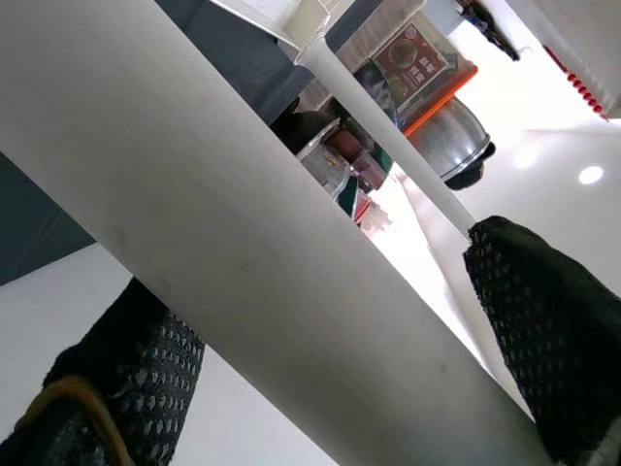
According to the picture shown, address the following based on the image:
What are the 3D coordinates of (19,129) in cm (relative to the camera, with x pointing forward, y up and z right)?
(6.1, 1.6, -4.5)

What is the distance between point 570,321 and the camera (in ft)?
0.203

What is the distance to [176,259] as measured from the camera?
61mm

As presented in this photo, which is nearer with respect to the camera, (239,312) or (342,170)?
(239,312)

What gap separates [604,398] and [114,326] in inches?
2.89

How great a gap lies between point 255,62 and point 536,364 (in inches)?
18.90

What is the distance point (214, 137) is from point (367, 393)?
4.8 cm

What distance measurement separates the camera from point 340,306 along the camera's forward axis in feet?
0.212

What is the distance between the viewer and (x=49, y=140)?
2.38 inches

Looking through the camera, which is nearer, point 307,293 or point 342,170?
point 307,293

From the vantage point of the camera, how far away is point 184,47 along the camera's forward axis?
0.071 m

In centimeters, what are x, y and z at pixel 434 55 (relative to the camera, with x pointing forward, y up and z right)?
(123.1, 54.5, 38.7)

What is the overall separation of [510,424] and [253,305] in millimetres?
52

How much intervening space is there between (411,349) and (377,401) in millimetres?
10

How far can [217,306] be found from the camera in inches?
2.49

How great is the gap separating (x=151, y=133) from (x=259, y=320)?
1.32 inches

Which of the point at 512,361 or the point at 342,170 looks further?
the point at 342,170

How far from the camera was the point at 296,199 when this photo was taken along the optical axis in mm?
68

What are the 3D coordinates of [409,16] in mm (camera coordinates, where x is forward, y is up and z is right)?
(1188, 647, 300)

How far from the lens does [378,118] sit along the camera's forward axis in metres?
0.455

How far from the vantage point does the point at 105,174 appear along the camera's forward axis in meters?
0.060
